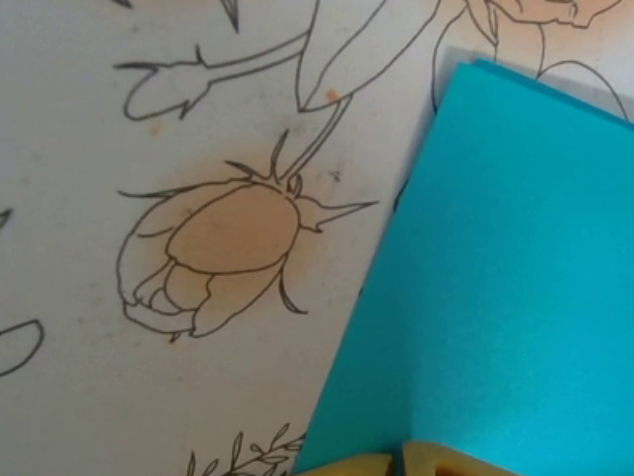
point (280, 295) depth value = 0.070 m
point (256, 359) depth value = 0.073 m
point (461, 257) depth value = 0.078 m
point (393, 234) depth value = 0.073 m
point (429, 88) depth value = 0.067 m
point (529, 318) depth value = 0.088 m
